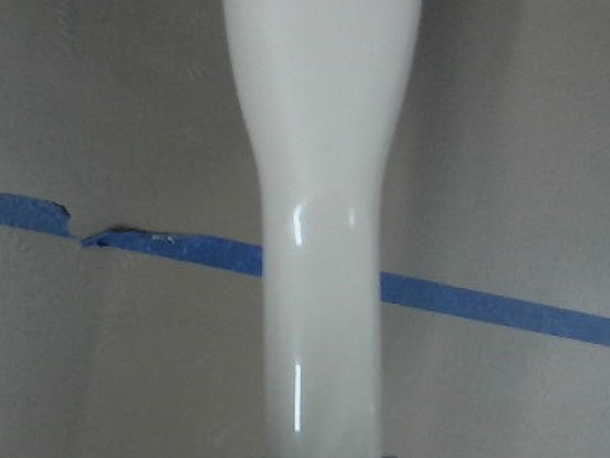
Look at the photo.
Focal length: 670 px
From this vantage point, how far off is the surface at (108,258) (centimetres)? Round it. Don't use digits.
twenty centimetres
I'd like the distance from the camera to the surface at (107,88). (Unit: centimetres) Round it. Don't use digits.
nineteen centimetres
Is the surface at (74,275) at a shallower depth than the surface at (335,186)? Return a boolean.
false
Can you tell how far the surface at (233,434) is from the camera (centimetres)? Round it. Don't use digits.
twenty-two centimetres
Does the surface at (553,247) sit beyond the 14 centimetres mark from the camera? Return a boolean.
true
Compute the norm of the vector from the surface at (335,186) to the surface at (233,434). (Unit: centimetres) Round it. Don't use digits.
twelve centimetres
